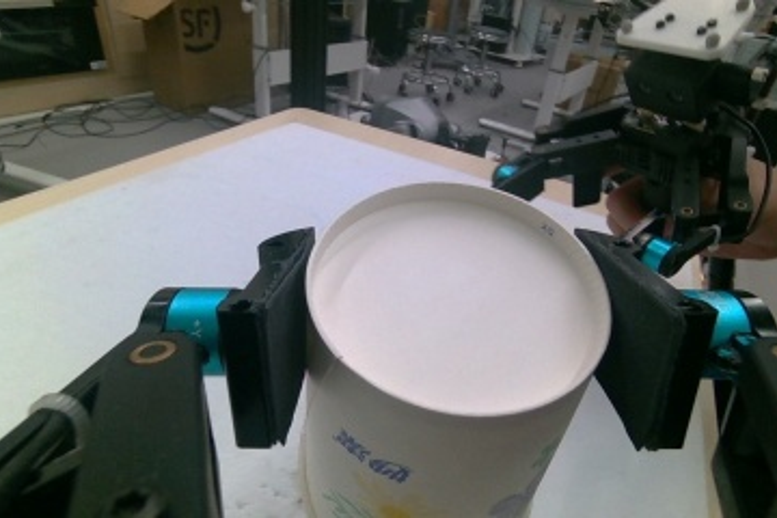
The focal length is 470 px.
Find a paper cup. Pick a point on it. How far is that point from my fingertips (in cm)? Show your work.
Where the fingertips would meet: pixel (441, 289), depth ~ 11.4 cm
Paper cup: pixel (456, 296), depth ~ 8.4 cm
Forward = object depth - fingertip depth = 8.4 - 11.4 = -3.0 cm
Right of the fingertips ~ 0.0 cm
Down from the fingertips ~ -0.1 cm
Straight-line distance = sqrt(forward**2 + right**2 + down**2) = sqrt((-3.0)**2 + 0.0**2 + (-0.1)**2) = 3.0 cm
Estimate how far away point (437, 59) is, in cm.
377.2
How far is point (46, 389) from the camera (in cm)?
24.5
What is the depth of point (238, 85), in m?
2.555
